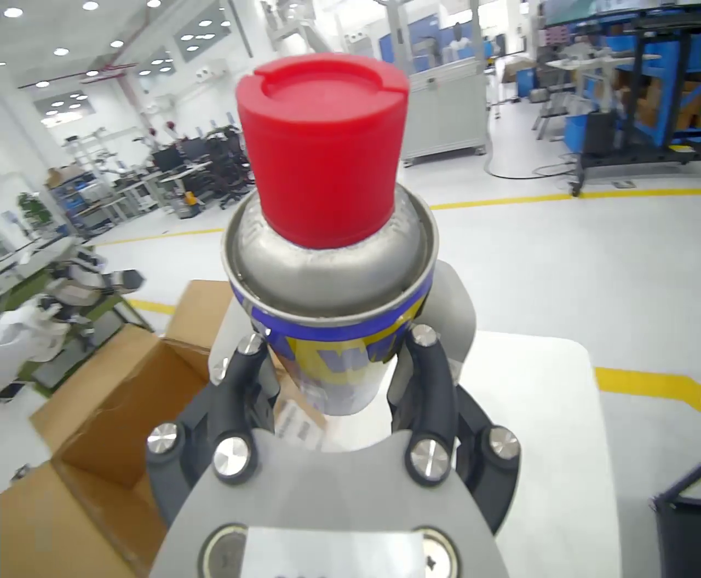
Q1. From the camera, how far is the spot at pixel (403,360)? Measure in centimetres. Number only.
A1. 8.9

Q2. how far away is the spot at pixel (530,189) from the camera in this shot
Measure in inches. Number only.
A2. 80.9

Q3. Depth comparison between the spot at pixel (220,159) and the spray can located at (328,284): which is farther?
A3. spot at pixel (220,159)

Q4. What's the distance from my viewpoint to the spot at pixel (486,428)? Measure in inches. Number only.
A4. 2.8

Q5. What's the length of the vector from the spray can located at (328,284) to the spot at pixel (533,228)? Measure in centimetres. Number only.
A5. 207.5

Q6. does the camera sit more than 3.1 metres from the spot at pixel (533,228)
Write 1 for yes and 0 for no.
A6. 0

